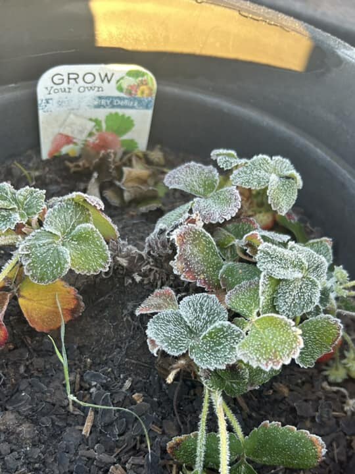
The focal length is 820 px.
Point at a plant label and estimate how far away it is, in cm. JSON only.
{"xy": [94, 108], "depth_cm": 51.7}
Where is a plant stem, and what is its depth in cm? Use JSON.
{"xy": [202, 433], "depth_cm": 39.7}
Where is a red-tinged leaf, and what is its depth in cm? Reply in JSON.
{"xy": [47, 303], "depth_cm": 43.1}
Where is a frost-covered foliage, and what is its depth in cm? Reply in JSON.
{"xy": [271, 180], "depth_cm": 44.8}
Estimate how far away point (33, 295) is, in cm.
43.0
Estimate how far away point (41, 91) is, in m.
0.49
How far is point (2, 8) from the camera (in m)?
0.47
